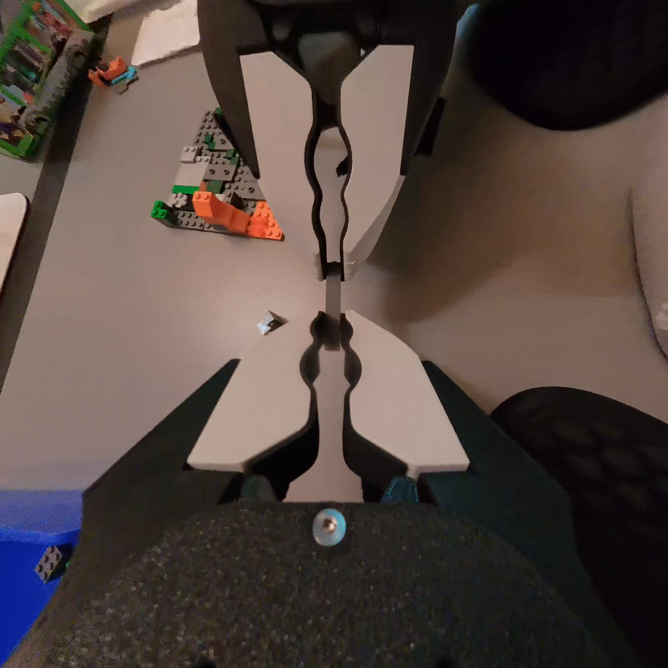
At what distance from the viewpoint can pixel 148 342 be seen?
250 mm

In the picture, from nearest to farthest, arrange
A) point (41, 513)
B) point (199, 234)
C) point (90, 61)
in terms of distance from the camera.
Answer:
point (41, 513), point (199, 234), point (90, 61)

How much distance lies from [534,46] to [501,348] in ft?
0.680

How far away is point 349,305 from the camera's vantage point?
8.22 inches

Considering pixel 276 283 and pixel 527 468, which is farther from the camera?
pixel 276 283

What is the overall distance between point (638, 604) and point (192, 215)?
378mm

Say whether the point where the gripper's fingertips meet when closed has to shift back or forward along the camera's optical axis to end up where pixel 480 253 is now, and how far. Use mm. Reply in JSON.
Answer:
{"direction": "forward", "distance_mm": 48}

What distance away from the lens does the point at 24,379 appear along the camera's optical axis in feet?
0.919

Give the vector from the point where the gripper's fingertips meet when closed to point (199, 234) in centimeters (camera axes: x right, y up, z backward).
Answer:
(-12.4, 8.3, -11.6)

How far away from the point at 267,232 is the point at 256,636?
238 mm

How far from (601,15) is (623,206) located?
0.127 metres

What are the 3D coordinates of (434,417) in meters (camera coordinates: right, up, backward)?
(0.027, -0.022, -0.075)

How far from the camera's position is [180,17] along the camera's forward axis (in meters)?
0.323

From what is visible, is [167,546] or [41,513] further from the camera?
[41,513]

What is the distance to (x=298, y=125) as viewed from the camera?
114 mm

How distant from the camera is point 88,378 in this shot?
25.9 cm

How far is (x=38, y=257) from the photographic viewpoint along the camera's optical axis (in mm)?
313

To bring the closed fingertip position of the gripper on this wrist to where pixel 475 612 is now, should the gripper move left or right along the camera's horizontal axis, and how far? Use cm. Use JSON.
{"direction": "right", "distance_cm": 2.1}

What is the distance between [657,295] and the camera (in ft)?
0.498

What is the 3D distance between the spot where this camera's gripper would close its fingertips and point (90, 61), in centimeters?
52.0

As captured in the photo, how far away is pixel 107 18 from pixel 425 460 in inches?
25.08

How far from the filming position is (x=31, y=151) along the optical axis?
0.354 metres

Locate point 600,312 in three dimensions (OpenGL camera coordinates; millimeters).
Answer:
(158, 13, -167)

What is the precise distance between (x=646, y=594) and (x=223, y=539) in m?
0.194

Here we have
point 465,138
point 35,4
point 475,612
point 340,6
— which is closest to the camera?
point 475,612

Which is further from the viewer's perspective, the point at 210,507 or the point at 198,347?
the point at 198,347

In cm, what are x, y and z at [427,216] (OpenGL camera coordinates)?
(6.9, 8.6, -20.6)
